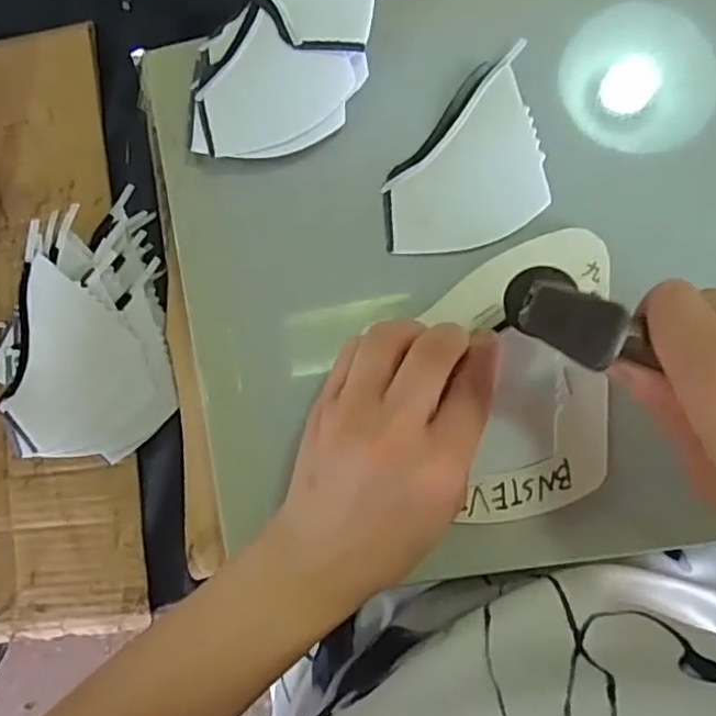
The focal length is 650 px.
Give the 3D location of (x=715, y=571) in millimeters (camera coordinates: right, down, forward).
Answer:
(195, 115, 375)

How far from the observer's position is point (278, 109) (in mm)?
304

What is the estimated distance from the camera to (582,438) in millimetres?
308

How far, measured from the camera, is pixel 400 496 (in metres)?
0.253

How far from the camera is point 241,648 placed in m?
0.277

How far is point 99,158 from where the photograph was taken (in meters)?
0.372

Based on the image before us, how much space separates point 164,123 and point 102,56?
91mm

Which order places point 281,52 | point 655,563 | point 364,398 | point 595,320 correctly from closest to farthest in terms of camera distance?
point 595,320, point 364,398, point 281,52, point 655,563

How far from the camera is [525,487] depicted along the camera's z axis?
0.311m

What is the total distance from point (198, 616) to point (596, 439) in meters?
0.194

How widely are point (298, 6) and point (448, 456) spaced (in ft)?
0.725

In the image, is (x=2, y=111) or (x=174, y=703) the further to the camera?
(x=2, y=111)

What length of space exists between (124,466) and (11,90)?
0.238 m

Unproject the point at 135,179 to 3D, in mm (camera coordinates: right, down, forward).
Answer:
(-132, -106, 370)

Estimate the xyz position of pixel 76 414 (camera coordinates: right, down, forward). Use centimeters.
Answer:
(-15.0, 3.0, 34.0)

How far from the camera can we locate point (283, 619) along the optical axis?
280 millimetres

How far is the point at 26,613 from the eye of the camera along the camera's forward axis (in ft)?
1.251

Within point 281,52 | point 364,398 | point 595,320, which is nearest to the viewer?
point 595,320

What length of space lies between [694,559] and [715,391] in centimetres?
21.1

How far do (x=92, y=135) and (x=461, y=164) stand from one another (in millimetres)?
221

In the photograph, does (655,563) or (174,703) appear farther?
(655,563)

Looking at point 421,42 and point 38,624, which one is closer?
point 421,42

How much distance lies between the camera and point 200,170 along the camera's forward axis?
32.0 centimetres
